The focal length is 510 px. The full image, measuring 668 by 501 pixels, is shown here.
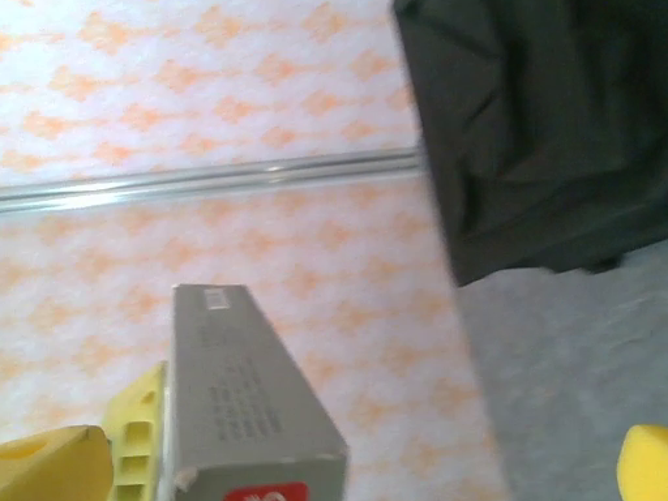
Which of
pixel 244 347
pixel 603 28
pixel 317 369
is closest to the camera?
pixel 244 347

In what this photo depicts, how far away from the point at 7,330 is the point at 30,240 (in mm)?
141

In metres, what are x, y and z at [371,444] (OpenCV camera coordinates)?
(0.052, 0.271, 0.705)

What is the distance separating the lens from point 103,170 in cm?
80.8

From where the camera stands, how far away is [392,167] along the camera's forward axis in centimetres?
87.0

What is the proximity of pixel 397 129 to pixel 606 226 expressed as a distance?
55.7 centimetres

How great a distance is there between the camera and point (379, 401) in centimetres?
73.0

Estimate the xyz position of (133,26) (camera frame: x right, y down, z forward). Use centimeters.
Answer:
(-22.2, -24.8, 57.8)

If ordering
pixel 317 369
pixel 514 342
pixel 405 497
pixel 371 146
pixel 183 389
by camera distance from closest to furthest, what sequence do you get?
pixel 183 389
pixel 514 342
pixel 405 497
pixel 317 369
pixel 371 146

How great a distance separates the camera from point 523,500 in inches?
23.48

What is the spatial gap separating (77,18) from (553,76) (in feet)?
1.674

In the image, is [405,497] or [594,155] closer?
[594,155]

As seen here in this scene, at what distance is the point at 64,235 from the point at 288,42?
46.4cm

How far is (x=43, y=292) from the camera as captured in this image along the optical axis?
0.769 m

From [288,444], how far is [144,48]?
24.16 inches

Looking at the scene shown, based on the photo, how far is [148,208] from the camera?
2.736 ft

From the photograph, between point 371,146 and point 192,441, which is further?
point 371,146

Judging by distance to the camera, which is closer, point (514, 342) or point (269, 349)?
point (269, 349)

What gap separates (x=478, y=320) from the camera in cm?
66.8

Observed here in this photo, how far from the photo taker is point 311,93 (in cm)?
71.8

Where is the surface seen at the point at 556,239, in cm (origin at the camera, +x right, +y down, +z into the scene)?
(13.4, -0.7, 30.0)

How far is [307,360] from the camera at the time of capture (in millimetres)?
749

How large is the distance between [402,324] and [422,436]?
0.166m
